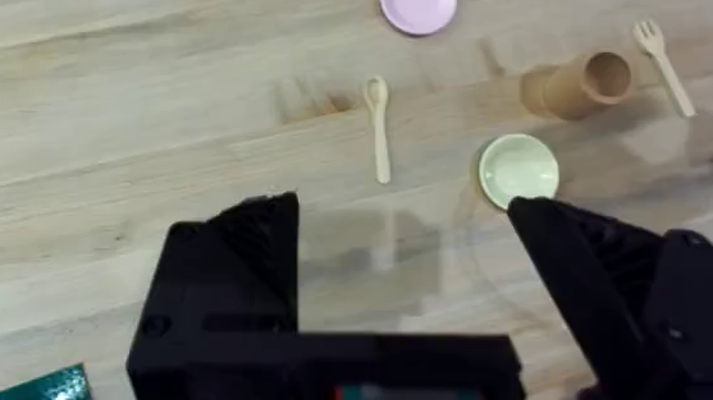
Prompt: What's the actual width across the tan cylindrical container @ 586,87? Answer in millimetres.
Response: Approx. 54 millimetres

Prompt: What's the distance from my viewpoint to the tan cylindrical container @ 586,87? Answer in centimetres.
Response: Approx. 42.4 centimetres

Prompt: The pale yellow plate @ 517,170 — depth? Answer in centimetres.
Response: Approx. 46.6 centimetres

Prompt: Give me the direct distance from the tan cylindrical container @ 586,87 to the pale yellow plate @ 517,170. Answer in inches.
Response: Approx. 3.8 inches

